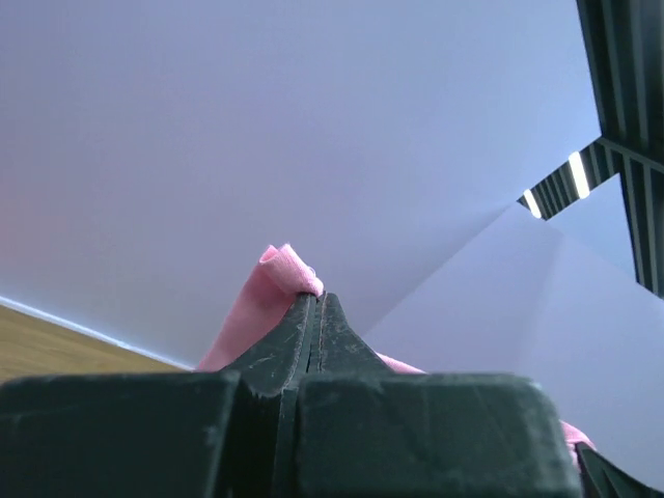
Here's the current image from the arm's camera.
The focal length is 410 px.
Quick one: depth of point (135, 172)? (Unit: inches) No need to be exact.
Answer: Around 28 in.
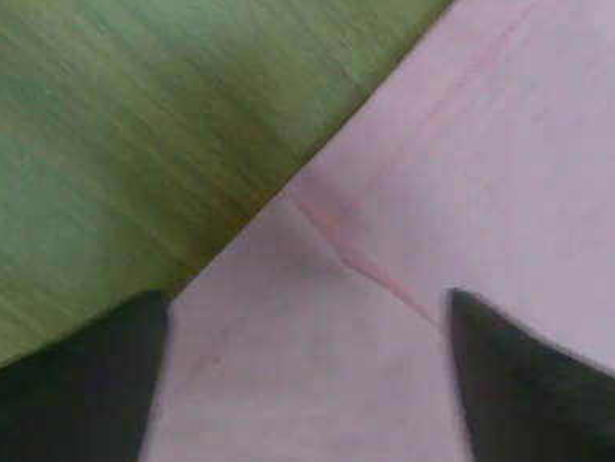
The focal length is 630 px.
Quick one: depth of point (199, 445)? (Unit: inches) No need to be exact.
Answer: Around 7 in.
